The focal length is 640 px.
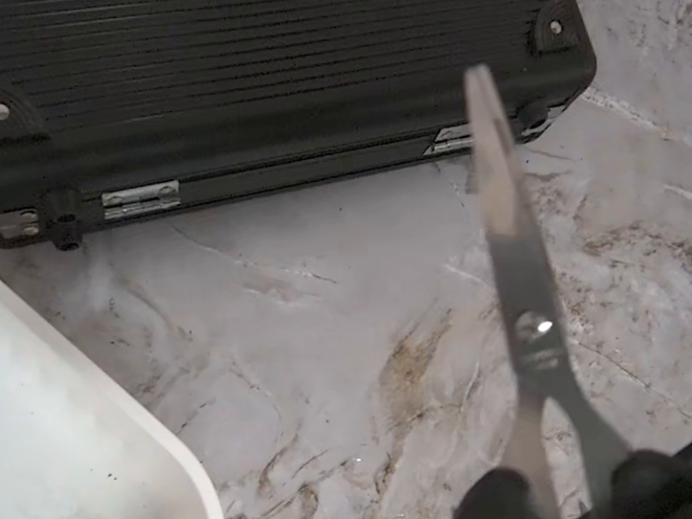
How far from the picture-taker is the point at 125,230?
301 mm

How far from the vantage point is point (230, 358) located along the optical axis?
29.7cm

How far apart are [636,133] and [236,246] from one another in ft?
0.835

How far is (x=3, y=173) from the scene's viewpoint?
0.767ft

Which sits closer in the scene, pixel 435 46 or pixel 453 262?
pixel 435 46

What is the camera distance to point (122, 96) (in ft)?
0.841

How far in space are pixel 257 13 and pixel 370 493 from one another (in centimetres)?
20.3

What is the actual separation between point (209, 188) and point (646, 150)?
0.275m

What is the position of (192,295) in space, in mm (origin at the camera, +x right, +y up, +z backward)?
(-72, -18, -302)

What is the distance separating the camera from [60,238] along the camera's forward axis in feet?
0.875

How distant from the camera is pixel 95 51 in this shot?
0.258m

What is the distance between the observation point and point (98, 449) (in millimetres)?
268

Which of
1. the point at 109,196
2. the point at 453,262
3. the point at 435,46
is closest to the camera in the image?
the point at 109,196

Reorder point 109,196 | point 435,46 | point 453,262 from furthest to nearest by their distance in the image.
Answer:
point 453,262 > point 435,46 > point 109,196

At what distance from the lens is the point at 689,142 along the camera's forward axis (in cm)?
42.1

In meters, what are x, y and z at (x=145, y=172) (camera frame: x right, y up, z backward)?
(-0.077, 0.029, -0.253)

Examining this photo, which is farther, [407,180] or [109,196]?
[407,180]

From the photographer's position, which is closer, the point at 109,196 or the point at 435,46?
the point at 109,196

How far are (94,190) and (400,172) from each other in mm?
163

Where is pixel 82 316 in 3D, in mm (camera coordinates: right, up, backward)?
(-117, -25, -284)

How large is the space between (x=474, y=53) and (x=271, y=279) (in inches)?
5.23

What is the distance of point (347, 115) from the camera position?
0.284m

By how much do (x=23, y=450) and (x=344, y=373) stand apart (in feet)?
0.481
